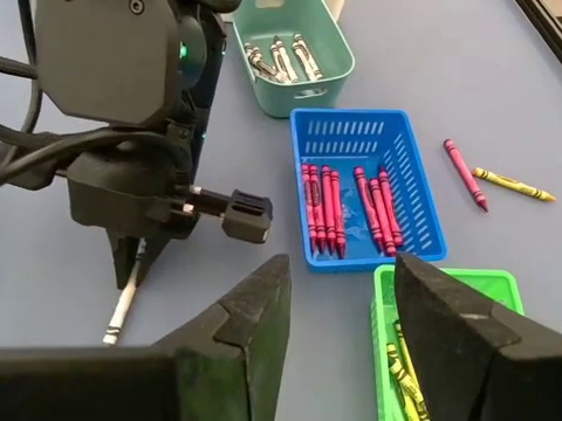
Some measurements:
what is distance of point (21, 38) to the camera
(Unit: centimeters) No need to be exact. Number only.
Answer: 45
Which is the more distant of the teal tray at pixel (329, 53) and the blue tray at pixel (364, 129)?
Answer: teal tray
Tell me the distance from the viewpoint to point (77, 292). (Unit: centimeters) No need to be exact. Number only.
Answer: 32
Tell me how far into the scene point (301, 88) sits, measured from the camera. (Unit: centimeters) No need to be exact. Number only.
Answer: 36
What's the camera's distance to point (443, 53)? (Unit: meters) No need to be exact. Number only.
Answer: 0.49
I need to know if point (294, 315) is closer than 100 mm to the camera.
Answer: No
